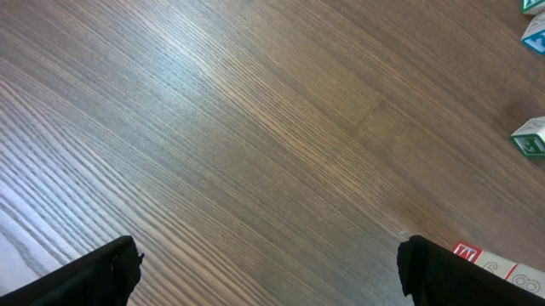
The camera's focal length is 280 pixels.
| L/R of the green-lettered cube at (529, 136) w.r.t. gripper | Right. |
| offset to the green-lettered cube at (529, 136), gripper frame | Right 25.3 cm, then down 3.2 cm, then forward 18.1 cm. |
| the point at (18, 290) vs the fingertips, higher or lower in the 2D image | Lower. |
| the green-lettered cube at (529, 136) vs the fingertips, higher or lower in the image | Higher. |
